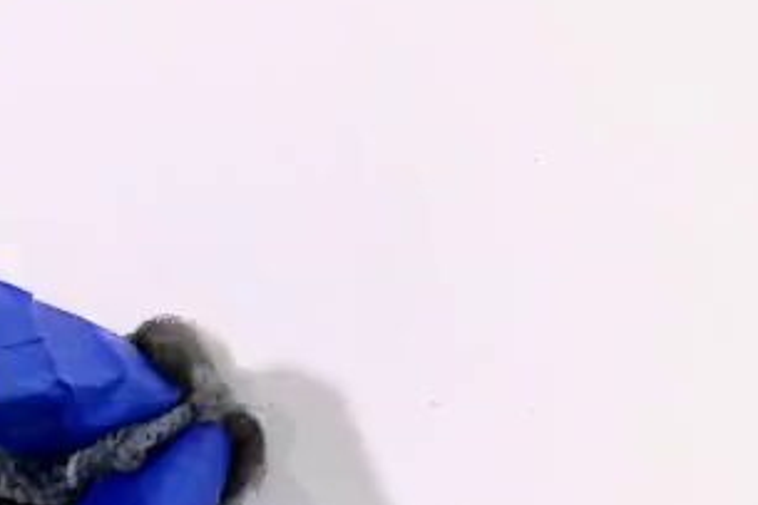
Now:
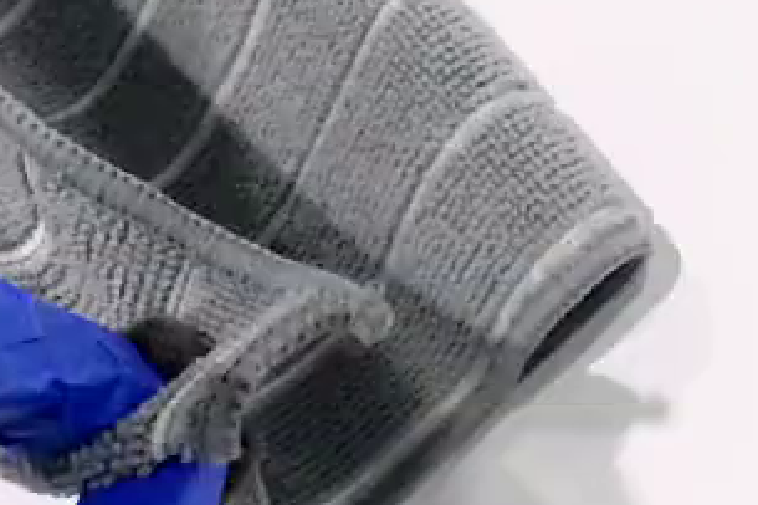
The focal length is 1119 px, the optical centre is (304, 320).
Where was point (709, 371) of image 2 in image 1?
out of view
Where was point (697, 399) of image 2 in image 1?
out of view
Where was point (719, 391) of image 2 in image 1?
out of view
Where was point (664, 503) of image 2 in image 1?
out of view
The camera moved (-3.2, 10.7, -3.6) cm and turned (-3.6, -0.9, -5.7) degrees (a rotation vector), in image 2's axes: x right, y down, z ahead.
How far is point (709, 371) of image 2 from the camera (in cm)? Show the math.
In image 1: out of view, so can't triangulate
Depth ≈ 17.8 cm
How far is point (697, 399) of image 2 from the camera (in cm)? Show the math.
In image 1: out of view, so can't triangulate
Depth ≈ 17.9 cm
